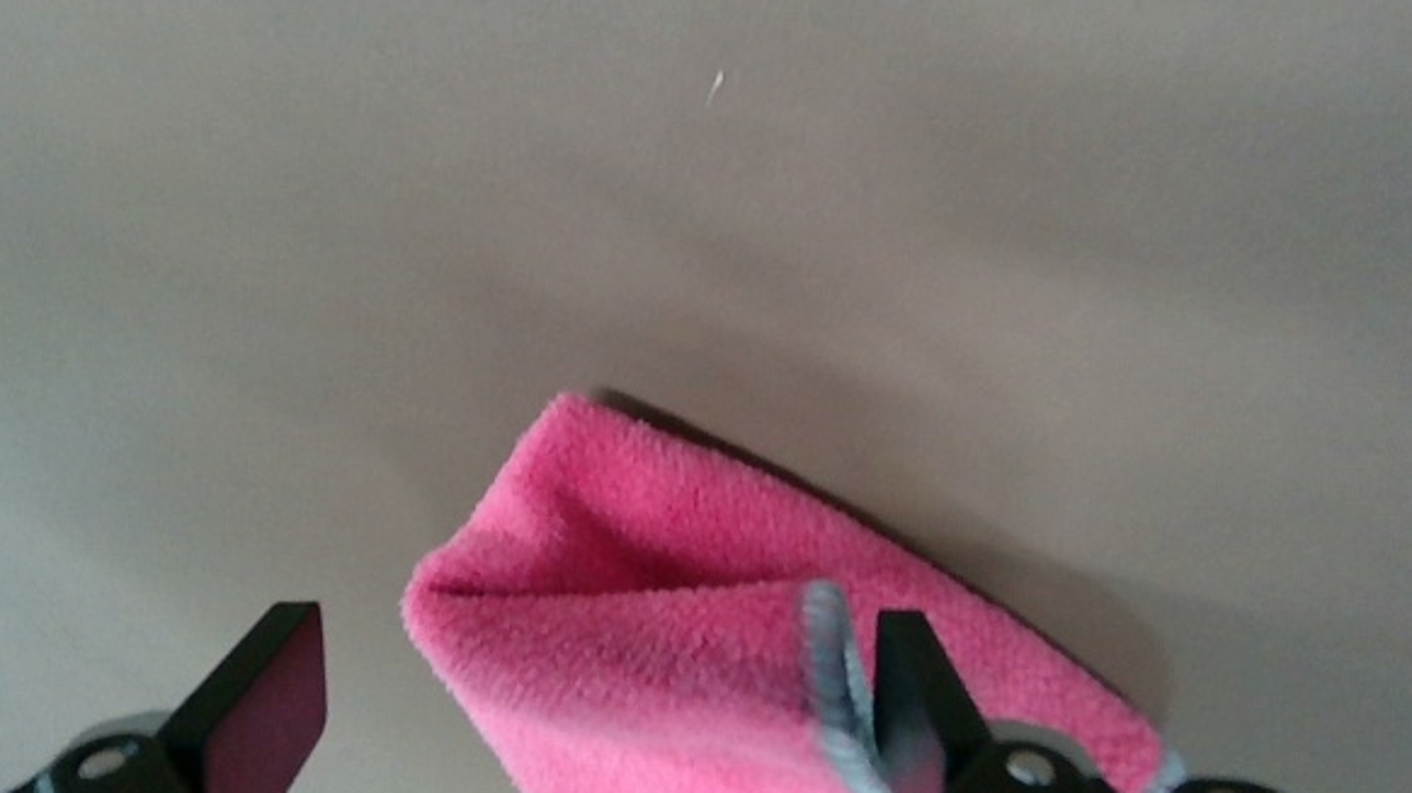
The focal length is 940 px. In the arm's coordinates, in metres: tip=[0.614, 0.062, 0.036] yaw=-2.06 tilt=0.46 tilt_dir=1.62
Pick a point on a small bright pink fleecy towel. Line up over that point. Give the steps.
Small bright pink fleecy towel: at (629, 622)
Spot straight below the gripper: (609, 626)
Gap right in the image ~ 0.007 m
Gap up in the image ~ 0.008 m
Image right, in the arm's axes = (cos(yaw), sin(yaw)) = (cos(-2.06), sin(-2.06)) = (-0.470, -0.883)
Image up, in the arm's axes = (-sin(yaw), cos(yaw)) = (0.883, -0.470)
Move = gap right * image right + gap up * image up = 0.007 * (-0.470, -0.883) + 0.008 * (0.883, -0.470) = (0.004, -0.010) m
Goal = tip + move = (0.614, 0.062) + (0.004, -0.010) = (0.618, 0.052) m
Length of the move = sqrt(0.004**2 + (-0.010)**2) = 0.011 m
Lined up already (within 0.02 m)? 0.011 < 0.02, so yes
